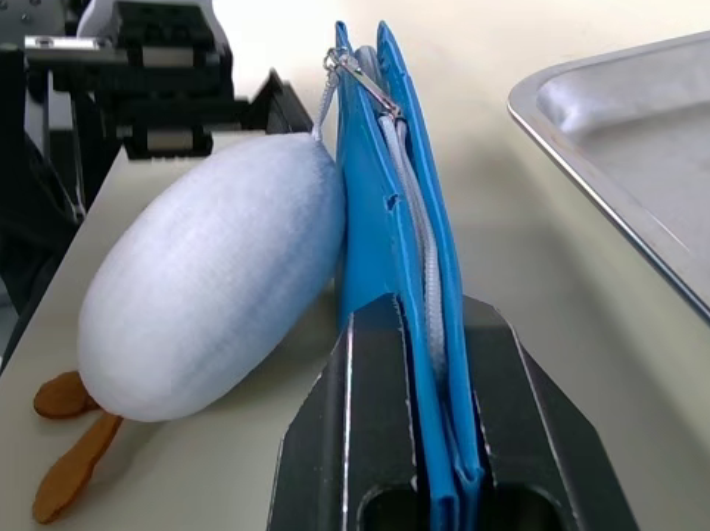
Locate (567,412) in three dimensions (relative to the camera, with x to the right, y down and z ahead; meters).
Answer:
(0.024, 0.017, 0.065)

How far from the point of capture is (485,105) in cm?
30.2

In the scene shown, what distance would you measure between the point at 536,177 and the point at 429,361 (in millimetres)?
186

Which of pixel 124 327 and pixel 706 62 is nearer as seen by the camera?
pixel 124 327

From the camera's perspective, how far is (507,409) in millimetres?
64

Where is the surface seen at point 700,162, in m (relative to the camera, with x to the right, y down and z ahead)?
(0.137, -0.041, 0.226)

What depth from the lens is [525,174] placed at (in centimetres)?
24.1

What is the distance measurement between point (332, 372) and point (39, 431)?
0.144 meters

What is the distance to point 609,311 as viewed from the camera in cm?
16.9

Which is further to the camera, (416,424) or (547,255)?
(547,255)

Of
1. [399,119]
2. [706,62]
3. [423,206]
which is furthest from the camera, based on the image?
[706,62]

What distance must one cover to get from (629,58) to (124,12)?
0.717 ft

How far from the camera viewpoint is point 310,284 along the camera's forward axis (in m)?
0.159

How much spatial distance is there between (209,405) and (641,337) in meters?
0.124

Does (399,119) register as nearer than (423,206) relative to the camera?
No

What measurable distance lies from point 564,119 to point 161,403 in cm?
20.6

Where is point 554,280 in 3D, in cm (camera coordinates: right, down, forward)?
(6.4, 0.5, 18.5)

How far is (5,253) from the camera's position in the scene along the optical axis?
0.925m

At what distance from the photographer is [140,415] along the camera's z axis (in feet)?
0.502

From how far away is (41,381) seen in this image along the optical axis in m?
0.194

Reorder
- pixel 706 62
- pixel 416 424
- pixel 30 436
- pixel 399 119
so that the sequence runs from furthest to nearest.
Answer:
pixel 706 62, pixel 30 436, pixel 399 119, pixel 416 424

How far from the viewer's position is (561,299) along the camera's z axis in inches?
6.96
